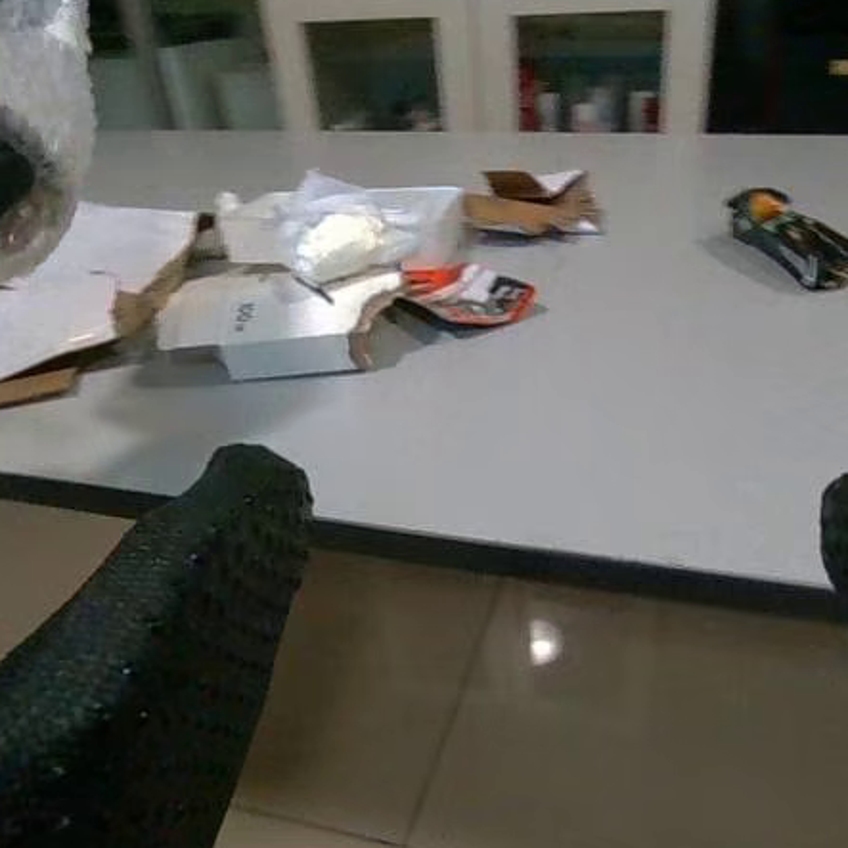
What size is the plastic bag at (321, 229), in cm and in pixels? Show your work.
True size: about 6.9 cm
Edges: (277, 208), (391, 263)
Size in pixels = sqrt((391 - 277)^2 + (263 - 208)^2) = 127 px
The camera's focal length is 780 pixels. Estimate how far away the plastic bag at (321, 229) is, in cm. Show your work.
Distance from the camera = focal length * true size / size in pixels = 780 * 6.9 / 127 = 42.4 cm
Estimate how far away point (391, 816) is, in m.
0.904
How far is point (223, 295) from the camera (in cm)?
40.1
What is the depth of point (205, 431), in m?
0.355
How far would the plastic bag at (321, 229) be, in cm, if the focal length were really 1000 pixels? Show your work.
Distance from the camera = focal length * true size / size in pixels = 1000 * 6.9 / 127 = 54.3 cm
